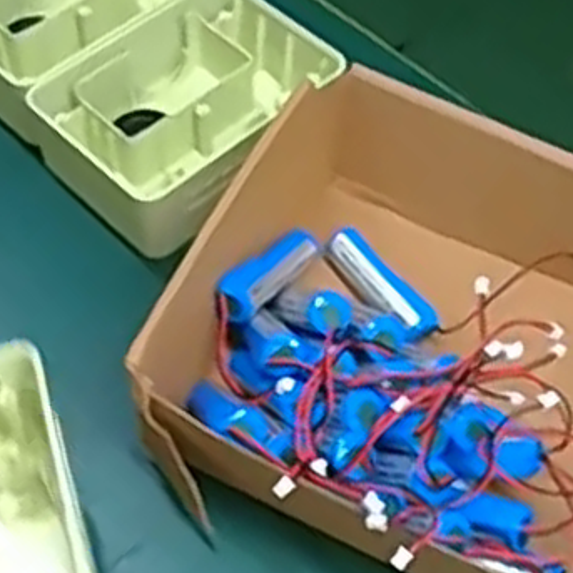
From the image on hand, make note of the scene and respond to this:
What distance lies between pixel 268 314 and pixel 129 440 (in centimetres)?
8.8

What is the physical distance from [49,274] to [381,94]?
18.7cm

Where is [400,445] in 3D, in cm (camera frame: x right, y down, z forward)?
(4.6, 6.4, 44.2)

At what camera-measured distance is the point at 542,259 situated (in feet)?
1.680

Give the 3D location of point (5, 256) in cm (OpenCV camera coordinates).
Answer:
(-14.5, -1.6, 55.5)

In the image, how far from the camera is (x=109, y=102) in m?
0.595

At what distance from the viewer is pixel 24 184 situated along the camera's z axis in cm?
58.3

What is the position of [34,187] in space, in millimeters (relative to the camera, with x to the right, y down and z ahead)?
(-136, -53, 582)

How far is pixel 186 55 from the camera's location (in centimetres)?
62.4

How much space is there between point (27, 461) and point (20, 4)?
1.134ft

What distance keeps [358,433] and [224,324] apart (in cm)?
8.9

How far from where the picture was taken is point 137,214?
0.531 m

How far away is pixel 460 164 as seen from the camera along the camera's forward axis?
51.0 centimetres

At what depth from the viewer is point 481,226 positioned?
0.519 metres

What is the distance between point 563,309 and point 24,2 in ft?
1.218

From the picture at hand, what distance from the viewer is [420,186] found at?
1.704 ft

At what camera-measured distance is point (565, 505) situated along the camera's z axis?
16.89 inches

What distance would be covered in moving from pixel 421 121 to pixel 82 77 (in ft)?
0.612
